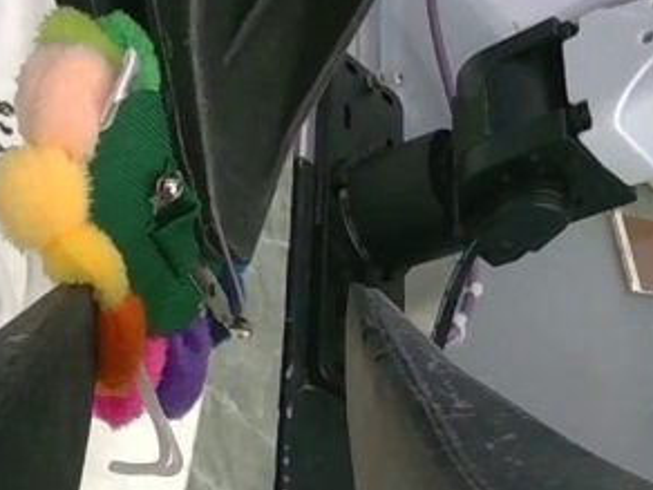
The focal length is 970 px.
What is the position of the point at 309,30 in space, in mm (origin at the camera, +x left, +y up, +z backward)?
(4, 44, -197)

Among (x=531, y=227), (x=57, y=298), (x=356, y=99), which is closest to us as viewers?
(x=57, y=298)

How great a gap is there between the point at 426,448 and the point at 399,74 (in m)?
0.538

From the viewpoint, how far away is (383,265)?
0.502 metres

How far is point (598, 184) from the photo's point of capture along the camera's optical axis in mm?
420

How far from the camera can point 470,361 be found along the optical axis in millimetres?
586

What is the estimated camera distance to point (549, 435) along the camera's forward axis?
9.2 centimetres

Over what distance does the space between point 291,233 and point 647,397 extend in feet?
1.471

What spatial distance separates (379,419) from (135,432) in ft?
0.870

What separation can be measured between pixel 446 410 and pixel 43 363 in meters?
0.047

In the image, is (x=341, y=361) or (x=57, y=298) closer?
(x=57, y=298)

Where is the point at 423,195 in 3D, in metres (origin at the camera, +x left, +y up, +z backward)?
(-0.046, 0.024, -0.473)

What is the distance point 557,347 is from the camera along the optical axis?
69.6 centimetres

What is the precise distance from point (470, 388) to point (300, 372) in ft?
1.171

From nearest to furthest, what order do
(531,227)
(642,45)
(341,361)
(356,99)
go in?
(642,45) → (531,227) → (341,361) → (356,99)

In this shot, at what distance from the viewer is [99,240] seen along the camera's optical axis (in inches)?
5.92

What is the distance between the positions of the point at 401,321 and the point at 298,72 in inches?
3.30

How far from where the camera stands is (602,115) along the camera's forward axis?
391mm

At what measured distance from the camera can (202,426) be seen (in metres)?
0.395

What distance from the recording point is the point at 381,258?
498 mm

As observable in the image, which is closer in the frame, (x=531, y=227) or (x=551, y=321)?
(x=531, y=227)

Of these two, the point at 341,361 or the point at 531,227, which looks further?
the point at 341,361

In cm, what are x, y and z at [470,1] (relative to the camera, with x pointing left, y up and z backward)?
(-10.9, 18.7, -73.8)
